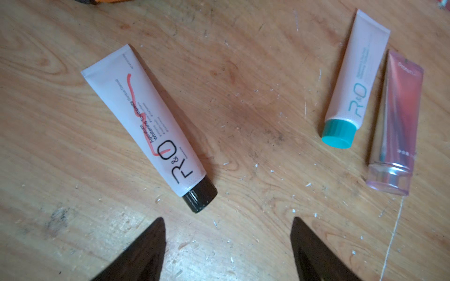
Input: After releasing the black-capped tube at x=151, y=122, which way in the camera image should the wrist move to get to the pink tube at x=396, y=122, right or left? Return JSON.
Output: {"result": "right"}
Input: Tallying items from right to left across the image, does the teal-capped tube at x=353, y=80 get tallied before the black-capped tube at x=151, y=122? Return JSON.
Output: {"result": "yes"}
